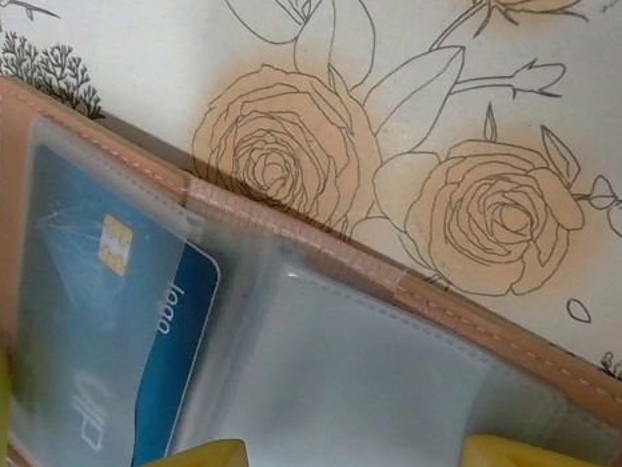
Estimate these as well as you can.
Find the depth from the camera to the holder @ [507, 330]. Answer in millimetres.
85 millimetres
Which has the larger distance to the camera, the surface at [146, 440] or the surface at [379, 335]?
the surface at [146, 440]
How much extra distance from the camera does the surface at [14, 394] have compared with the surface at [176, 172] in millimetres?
36 millimetres
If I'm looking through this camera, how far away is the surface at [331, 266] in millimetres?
98 millimetres
